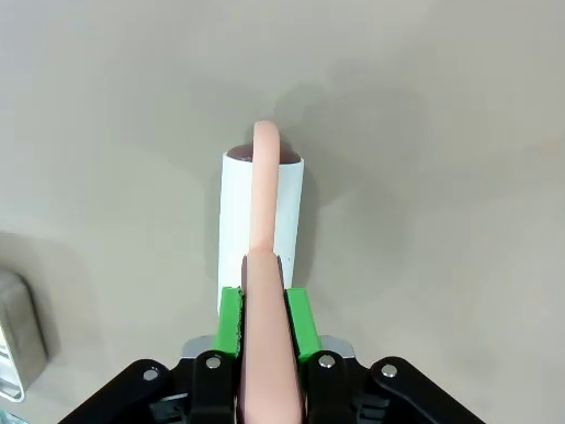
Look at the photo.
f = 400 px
How far away from the viewer does the spot at column 540, row 411 sit, in millimeters? Answer: 241 mm
Estimate how far the spot at column 540, row 411 lies from the spot at column 137, row 126 in the physical scene. Answer in millimeters. Answer: 367 mm
Does the gap between the lens and the spot at column 137, row 126 exceed 500 mm? Answer: no
Guess how far the spot at column 532, row 266 is from the lens. Answer in millimeters. Answer: 214 mm
Distance of the spot at column 111, row 80 from the lens, in millimeters? Answer: 235 mm
